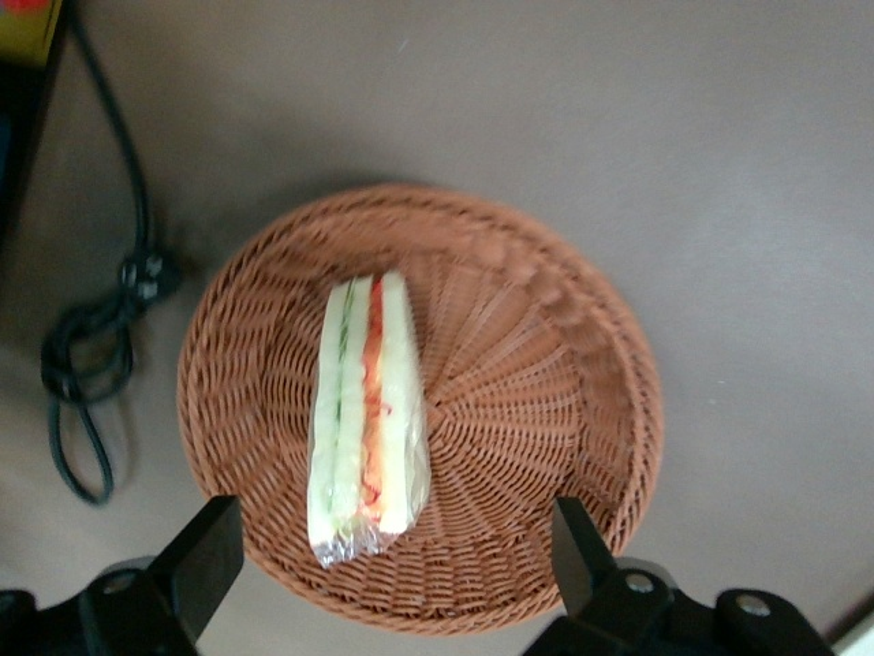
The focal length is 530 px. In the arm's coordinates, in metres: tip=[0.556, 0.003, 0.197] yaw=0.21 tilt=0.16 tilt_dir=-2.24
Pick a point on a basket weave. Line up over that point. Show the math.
Basket weave: at (538, 369)
Going straight down, the gripper lands at: (454, 342)
Offset right in the image ≈ 0.054 m
Offset up in the image ≈ -0.018 m
Image right, in the arm's axes = (cos(yaw), sin(yaw)) = (cos(0.21), sin(0.21)) = (0.978, 0.208)
Image up, in the arm's axes = (-sin(yaw), cos(yaw)) = (-0.208, 0.978)
Move = offset right × image right + offset up × image up = 0.054 × (0.978, 0.208) + (-0.018) × (-0.208, 0.978) = (0.057, -0.006) m
Goal = tip + move = (0.556, 0.003) + (0.057, -0.006) = (0.613, -0.003) m
Length of the move = √(0.057² + (-0.006)²) = 0.057 m
Lined up before the move (within 0.02 m)? 0.057 ≥ 0.02, so no
